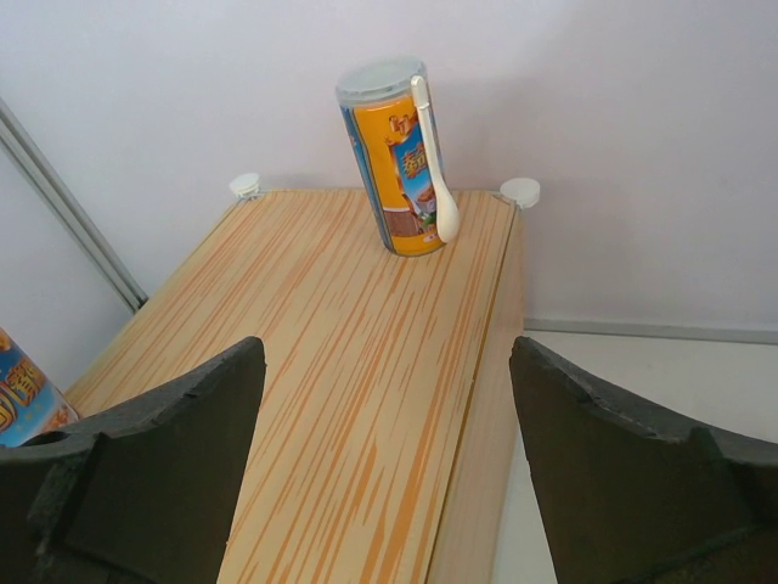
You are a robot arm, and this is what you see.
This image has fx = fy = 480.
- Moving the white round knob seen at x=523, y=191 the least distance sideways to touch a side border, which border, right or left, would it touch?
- Right.
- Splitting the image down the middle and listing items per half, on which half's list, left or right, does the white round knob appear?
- Right.
